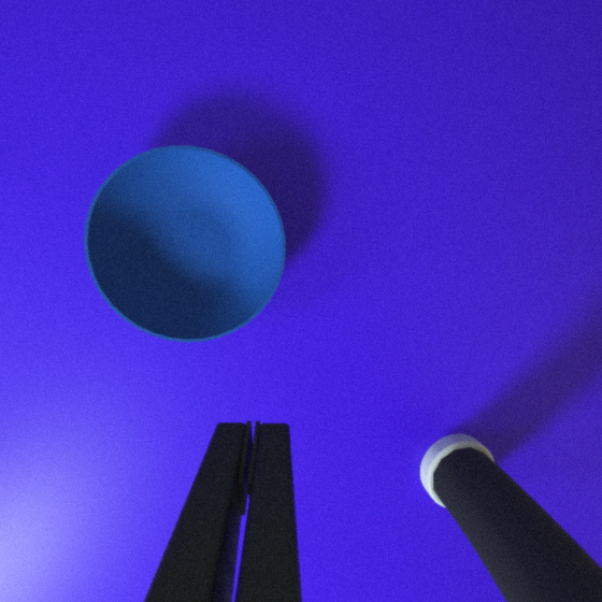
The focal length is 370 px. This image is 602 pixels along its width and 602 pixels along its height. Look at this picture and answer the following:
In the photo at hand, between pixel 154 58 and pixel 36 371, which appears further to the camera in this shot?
pixel 36 371

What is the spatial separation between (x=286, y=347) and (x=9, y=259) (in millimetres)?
285

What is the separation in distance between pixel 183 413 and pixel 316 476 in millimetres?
174

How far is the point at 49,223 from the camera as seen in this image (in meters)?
0.359

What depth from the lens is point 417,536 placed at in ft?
1.575

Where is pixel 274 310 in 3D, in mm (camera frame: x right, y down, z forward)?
(-29, 10, 406)

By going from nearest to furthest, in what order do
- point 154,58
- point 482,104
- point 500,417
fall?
1. point 154,58
2. point 482,104
3. point 500,417

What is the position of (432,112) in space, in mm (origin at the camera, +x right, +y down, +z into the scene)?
(140, -201, 398)

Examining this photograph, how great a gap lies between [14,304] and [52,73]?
219mm

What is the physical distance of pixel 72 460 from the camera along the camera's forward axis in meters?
0.398

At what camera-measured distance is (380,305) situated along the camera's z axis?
0.423 m

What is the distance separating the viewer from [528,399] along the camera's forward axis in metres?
0.473

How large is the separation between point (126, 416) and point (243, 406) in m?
0.124

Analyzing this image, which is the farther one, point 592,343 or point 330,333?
point 592,343

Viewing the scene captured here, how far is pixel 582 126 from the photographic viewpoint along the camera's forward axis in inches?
16.80

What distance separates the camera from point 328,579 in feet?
1.541

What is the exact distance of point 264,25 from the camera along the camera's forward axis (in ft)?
1.184

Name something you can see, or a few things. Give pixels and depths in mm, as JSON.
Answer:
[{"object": "bowl", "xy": [184, 243], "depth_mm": 377}]
